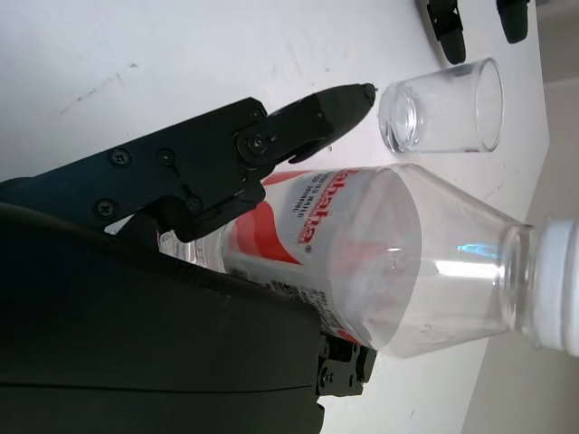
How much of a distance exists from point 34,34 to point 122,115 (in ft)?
0.130

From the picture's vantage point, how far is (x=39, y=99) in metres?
0.136

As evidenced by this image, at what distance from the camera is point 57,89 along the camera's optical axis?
13.9cm

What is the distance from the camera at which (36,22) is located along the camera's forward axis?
0.133 metres

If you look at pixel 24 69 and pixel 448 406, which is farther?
pixel 448 406

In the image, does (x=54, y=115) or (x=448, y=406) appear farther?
(x=448, y=406)

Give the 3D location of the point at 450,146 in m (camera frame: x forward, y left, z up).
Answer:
(0.281, -0.122, 0.057)

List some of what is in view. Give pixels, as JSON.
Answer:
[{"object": "bottle", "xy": [380, 258]}]

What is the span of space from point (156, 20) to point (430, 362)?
1.331ft

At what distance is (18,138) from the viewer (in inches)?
5.20

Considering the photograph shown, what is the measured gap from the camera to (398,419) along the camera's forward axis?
353mm

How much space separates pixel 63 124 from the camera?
14.2 cm

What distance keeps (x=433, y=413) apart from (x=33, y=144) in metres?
0.462

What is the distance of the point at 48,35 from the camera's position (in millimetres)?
136

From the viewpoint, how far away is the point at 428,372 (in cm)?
39.5

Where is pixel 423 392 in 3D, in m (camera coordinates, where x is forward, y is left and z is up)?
(0.391, -0.140, -0.194)

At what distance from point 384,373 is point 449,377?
17.2 centimetres

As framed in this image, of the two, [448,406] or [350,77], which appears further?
[448,406]
